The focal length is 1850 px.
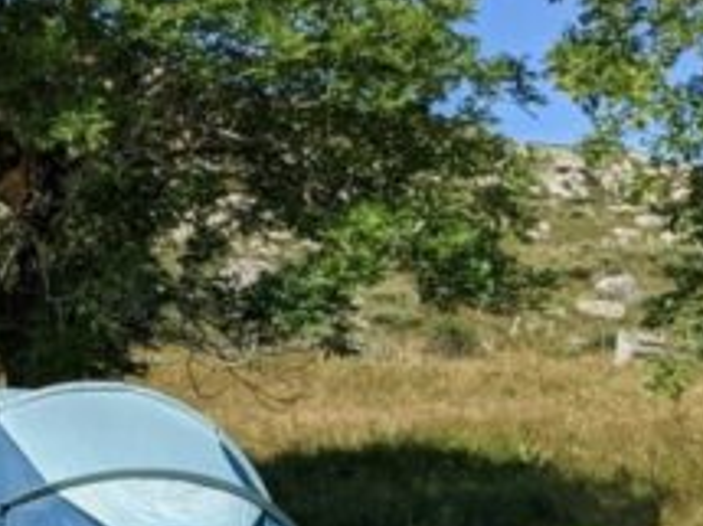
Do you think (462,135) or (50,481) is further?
(462,135)

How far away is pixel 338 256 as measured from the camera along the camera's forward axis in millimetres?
16277

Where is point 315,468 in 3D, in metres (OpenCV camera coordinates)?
(-0.48, 2.74, 24.68)

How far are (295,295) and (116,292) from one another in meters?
1.65

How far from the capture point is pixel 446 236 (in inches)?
648

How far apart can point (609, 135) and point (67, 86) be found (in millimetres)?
4589

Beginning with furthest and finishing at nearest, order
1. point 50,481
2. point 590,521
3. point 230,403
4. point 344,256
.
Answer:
1. point 230,403
2. point 590,521
3. point 344,256
4. point 50,481

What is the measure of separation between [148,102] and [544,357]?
72.4 ft

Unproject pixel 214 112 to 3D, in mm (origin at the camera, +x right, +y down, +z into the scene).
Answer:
(-1283, -1405, 17292)

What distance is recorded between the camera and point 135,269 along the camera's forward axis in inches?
672

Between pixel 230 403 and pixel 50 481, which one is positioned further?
pixel 230 403

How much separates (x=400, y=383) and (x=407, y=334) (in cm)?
730

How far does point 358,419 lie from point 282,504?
21.5ft

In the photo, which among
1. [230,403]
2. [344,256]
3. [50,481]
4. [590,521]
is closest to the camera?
[50,481]

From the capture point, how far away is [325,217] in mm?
17186

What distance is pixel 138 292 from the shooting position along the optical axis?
17018mm

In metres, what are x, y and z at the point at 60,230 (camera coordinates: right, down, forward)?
(-2.85, -0.33, 17.97)

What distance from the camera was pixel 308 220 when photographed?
17385 millimetres

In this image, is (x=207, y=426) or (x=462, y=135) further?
(x=462, y=135)

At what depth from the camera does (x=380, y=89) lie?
52.9ft

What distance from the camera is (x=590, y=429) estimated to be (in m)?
26.5

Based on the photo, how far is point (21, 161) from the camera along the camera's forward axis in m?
18.1

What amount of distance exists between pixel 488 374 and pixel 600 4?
18771mm
